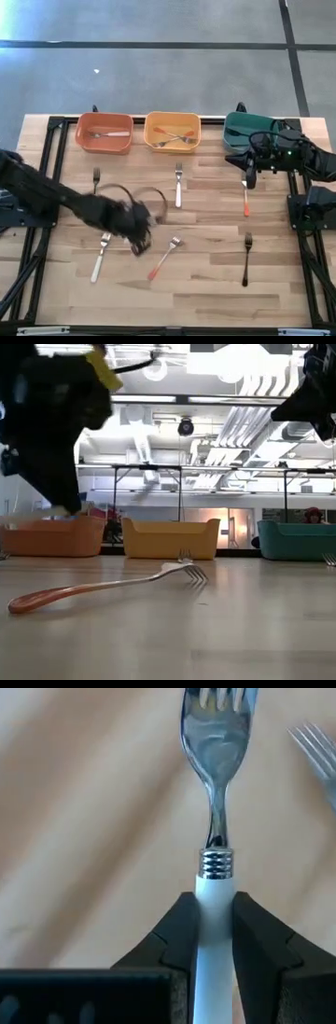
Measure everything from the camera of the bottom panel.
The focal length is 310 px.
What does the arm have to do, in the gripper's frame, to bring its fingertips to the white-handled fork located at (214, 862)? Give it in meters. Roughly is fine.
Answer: Left 0.00 meters, up 0.02 meters and back 0.01 meters.
